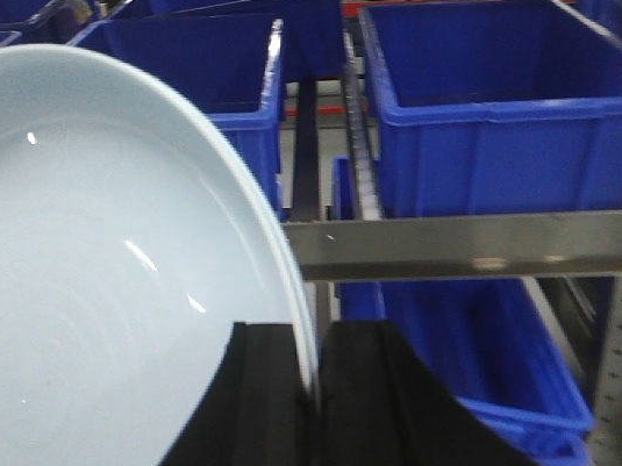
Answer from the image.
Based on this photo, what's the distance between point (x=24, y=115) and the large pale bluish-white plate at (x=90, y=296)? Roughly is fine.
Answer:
56 millimeters
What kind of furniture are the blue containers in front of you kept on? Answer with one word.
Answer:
Shelving
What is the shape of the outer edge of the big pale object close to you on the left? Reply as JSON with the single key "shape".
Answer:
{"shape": "round"}
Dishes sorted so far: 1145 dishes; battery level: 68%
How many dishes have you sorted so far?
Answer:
I have sorted 1145 dishes so far.
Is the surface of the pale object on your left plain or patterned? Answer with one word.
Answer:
Plain
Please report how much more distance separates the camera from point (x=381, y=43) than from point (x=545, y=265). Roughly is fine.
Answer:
337 millimeters
